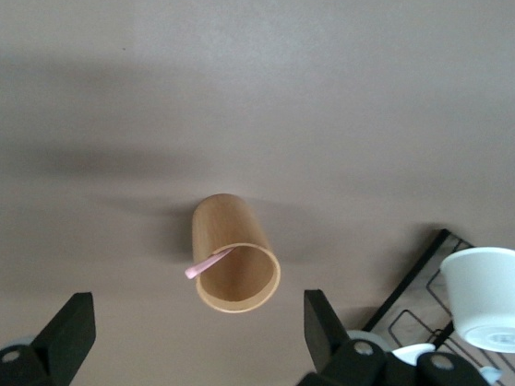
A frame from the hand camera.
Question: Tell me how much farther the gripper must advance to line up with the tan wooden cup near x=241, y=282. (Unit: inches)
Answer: About 8.7 in

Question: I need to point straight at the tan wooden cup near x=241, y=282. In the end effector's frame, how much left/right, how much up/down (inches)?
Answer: Right 1.3 in, down 3.7 in

